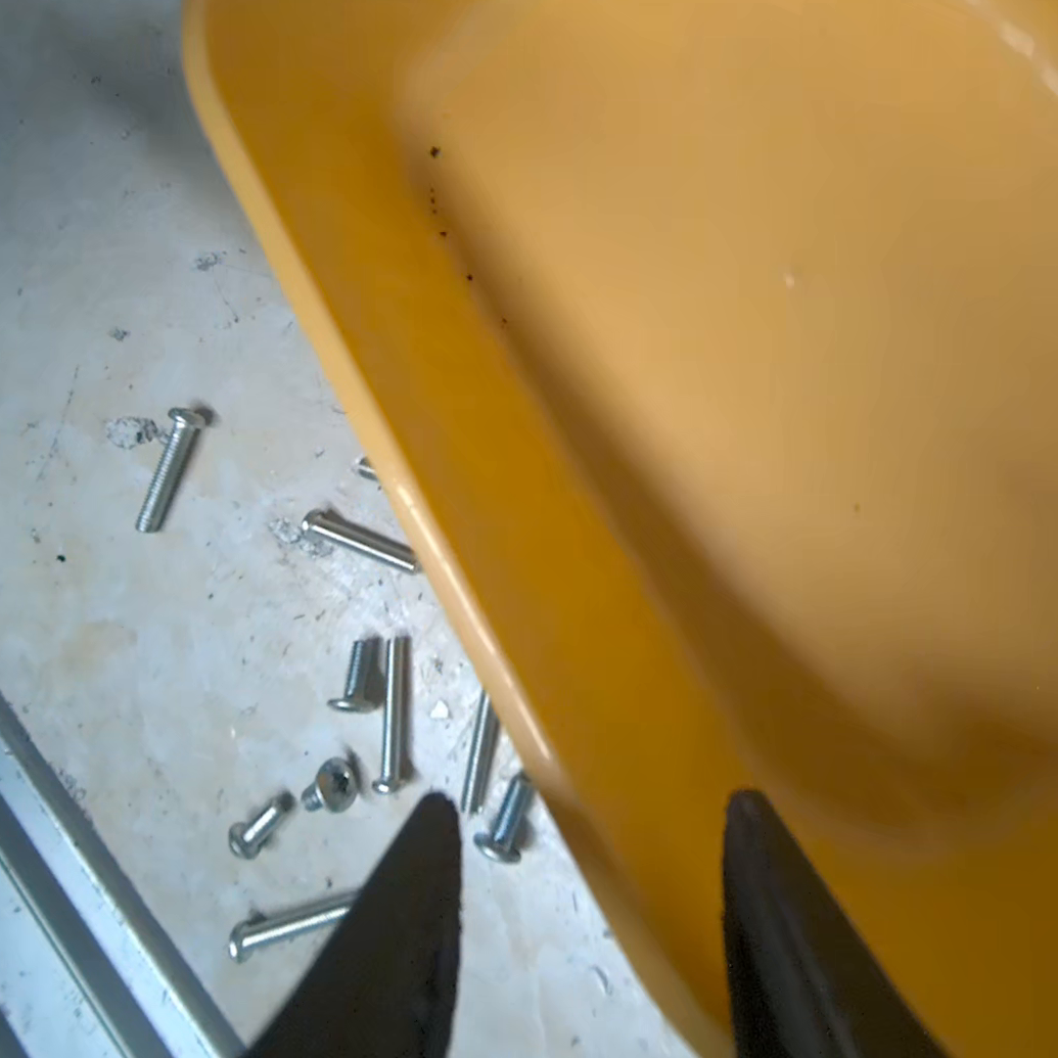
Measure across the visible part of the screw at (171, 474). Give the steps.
True size: about 3.3 cm
Edges: (154, 531), (191, 408)
Apparent size = sqrt((191 - 154)^2 + (531 - 408)^2) = 128 px
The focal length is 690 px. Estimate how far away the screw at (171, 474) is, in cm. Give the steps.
Depth = focal length * true size / apparent size = 690 * 3.3 / 128 = 17.8 cm
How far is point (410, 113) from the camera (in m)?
0.182
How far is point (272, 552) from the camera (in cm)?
18.3
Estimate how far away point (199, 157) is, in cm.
21.1
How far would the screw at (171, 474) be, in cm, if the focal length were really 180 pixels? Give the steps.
Depth = focal length * true size / apparent size = 180 * 3.3 / 128 = 4.6 cm
